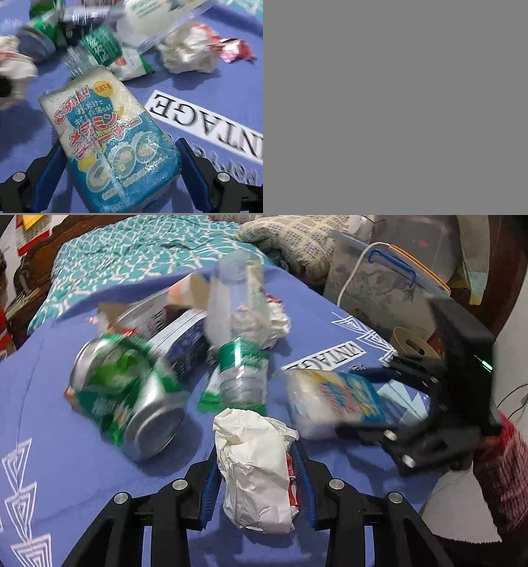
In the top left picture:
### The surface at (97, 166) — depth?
0.092 m

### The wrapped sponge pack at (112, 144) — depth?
0.099 m

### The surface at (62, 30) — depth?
0.216 m

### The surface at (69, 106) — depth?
0.110 m

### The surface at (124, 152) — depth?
0.096 m

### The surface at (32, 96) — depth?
0.178 m

